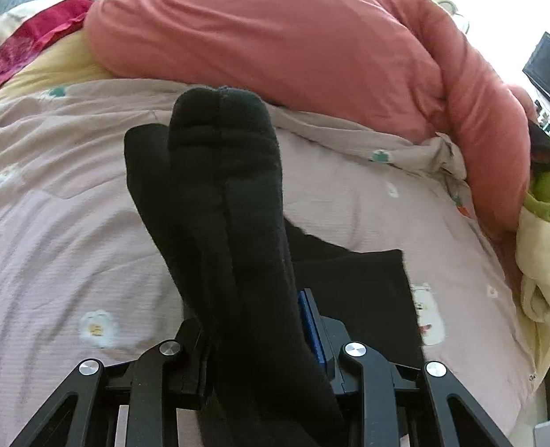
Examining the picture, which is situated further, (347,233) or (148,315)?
(347,233)

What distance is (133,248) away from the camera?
0.797 feet

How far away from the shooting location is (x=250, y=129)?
0.230ft

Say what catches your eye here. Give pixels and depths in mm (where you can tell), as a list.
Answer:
- big salmon duvet (284, 39): 336 mm
- pink printed sheet (22, 233)

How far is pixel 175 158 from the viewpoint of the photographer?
0.069m

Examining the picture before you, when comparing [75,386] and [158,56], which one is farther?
[158,56]

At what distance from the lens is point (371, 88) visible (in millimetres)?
391

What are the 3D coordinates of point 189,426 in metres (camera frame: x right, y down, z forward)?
(-0.067, 0.163, 0.166)

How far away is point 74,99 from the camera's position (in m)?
0.309

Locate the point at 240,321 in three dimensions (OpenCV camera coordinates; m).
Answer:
(-0.009, 0.026, 0.068)

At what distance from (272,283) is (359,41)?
0.423m

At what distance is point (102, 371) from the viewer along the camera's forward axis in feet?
0.192

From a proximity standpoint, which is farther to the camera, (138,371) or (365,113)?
(365,113)

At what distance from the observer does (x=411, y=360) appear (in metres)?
0.248

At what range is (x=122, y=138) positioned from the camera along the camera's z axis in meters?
0.309

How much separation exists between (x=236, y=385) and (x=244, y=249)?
4.2cm

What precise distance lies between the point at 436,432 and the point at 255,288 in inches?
2.42

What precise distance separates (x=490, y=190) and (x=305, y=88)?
429mm
